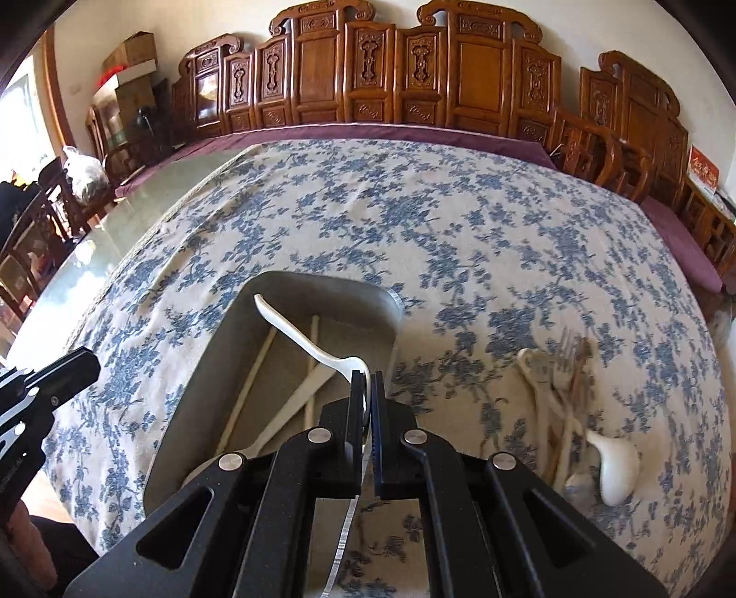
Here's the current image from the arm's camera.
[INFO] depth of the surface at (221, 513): 1.7 inches
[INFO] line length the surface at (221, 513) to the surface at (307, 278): 7.0 inches
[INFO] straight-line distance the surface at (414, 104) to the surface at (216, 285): 44.0 inches
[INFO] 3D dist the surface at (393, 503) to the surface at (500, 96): 50.8 inches
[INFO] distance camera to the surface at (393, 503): 5.9 inches
